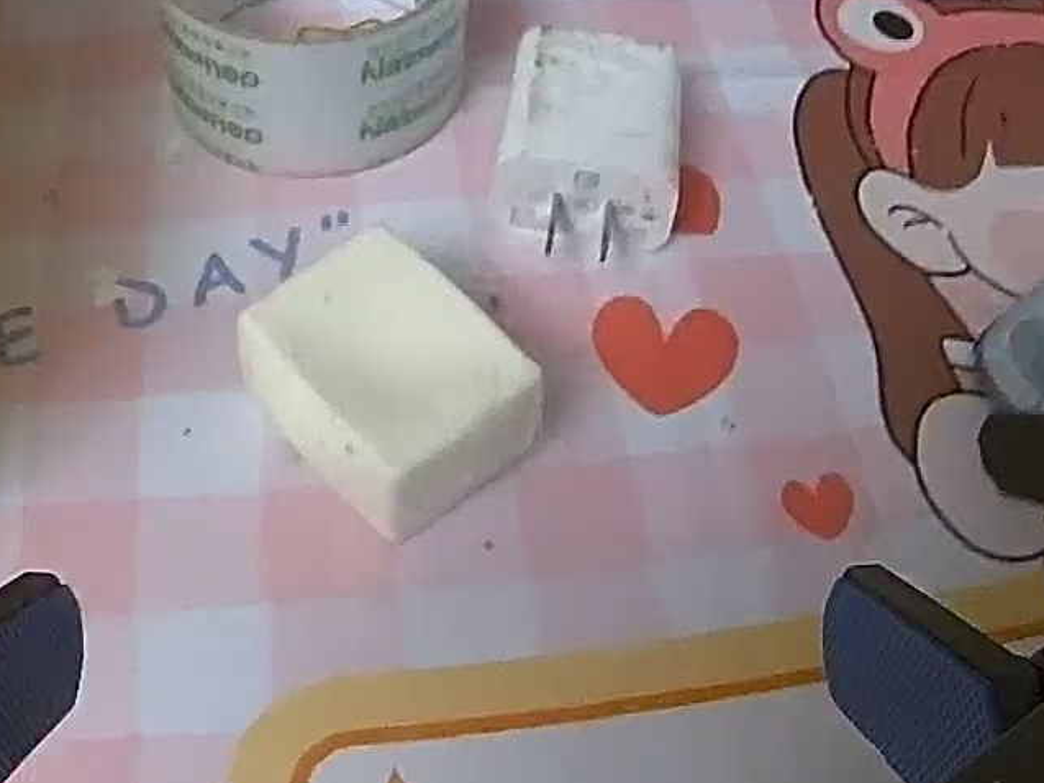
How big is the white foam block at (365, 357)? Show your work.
Physical size ≈ 5.7 cm
Edge pixels: (288, 280), (488, 481)
Apparent size = √((488 − 288)² + (481 − 280)²) = 284 px
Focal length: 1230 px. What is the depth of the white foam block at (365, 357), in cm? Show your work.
Depth = focal length × physical size / apparent size = 1230 × 5.7 / 284 = 24.7 cm
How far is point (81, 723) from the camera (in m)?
0.22
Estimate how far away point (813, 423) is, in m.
0.27
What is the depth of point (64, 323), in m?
0.28
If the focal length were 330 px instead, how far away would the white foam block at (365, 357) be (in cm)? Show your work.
Depth = focal length × physical size / apparent size = 330 × 5.7 / 284 = 6.6 cm
